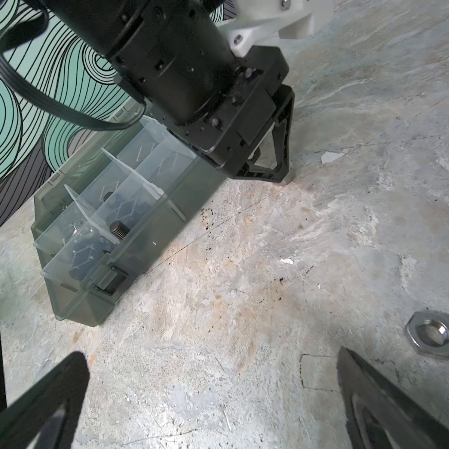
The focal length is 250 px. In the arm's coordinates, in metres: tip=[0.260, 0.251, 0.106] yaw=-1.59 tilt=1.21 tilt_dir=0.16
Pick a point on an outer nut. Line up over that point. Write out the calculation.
Outer nut: pixel (430, 331)
Spot straight below the gripper: (273, 399)
Gap right in the image ≈ 0.098 m
Gap up in the image ≈ 0.025 m
Image right, in the arm's axes = (cos(yaw), sin(yaw)) = (cos(-1.59), sin(-1.59)) = (-0.019, -1.000)
Image up, in the arm's axes = (-sin(yaw), cos(yaw)) = (1.000, -0.019)
Move = gap right * image right + gap up * image up = 0.098 * (-0.019, -1.000) + 0.025 * (1.000, -0.019) = (0.023, -0.098) m
New position = tip + move = (0.260, 0.251) + (0.023, -0.098) = (0.283, 0.153) m
Length of the move = sqrt(0.023^2 + (-0.098)^2) = 0.101 m
Lined up before the move (within 0.02 m)? 0.101 >= 0.02, so no
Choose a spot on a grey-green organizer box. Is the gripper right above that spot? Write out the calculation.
Grey-green organizer box: pixel (83, 303)
Spot straight below the gripper: (273, 399)
Gap right in the image ≈ -0.163 m
Gap up in the image ≈ 0.077 m
Image right, in the arm's axes = (cos(yaw), sin(yaw)) = (cos(-1.59), sin(-1.59)) = (-0.019, -1.000)
Image up, in the arm's axes = (-sin(yaw), cos(yaw)) = (1.000, -0.019)
Move = gap right * image right + gap up * image up = -0.163 * (-0.019, -1.000) + 0.077 * (1.000, -0.019) = (0.080, 0.162) m
New position = tip + move = (0.260, 0.251) + (0.080, 0.162) = (0.340, 0.413) m
Length of the move = sqrt(0.080^2 + 0.162^2) = 0.181 m
Lined up (within 0.02 m)? 0.181 >= 0.02, so no
